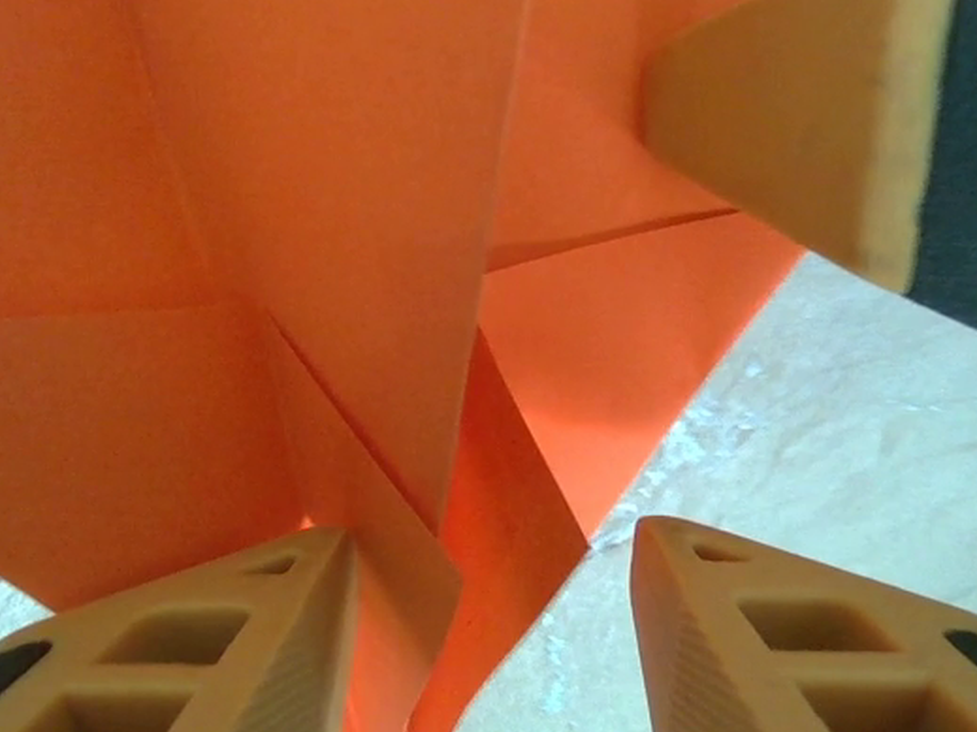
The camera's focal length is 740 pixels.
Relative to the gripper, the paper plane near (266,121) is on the left.
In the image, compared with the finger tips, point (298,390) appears higher.
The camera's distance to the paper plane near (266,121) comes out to 8 cm.
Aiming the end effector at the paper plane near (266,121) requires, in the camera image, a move up.
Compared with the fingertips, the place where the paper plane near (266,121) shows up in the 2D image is higher.
